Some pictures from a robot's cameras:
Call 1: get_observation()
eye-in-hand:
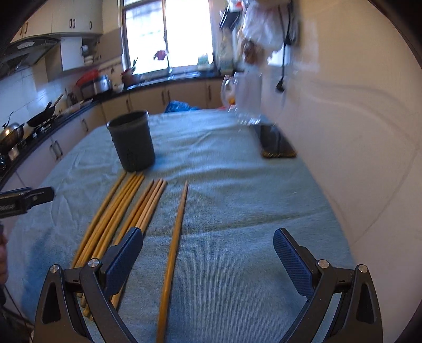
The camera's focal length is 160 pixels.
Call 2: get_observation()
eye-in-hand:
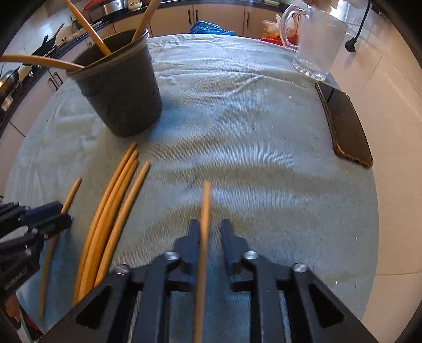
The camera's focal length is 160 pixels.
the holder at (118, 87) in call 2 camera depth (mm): 103
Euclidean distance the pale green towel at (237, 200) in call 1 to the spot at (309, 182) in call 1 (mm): 142
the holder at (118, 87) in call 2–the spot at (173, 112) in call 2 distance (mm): 78
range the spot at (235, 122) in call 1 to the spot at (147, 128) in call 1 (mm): 282
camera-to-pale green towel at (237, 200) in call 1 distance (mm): 230
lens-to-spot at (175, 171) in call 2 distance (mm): 146
